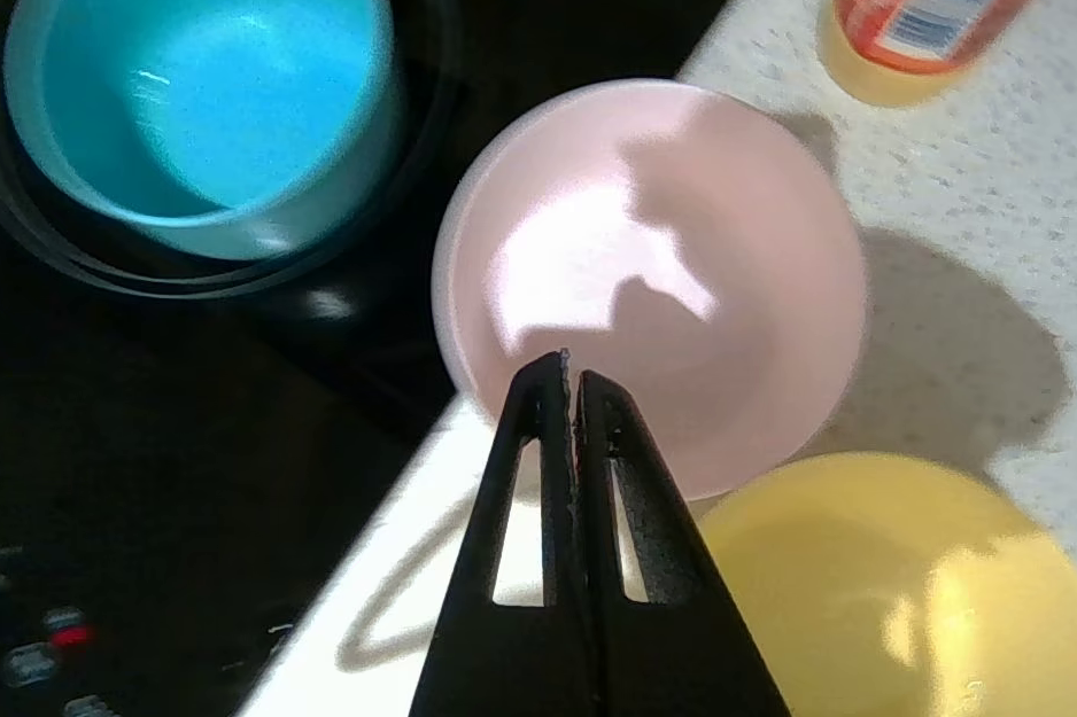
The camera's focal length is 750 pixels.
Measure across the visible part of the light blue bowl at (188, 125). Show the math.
Real size ~ 11.2 cm
Opposite edges: (15, 125), (400, 125)
Apparent size = 400 - 15 = 385 px
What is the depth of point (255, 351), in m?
0.257
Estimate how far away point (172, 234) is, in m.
0.216
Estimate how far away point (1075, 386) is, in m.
0.242
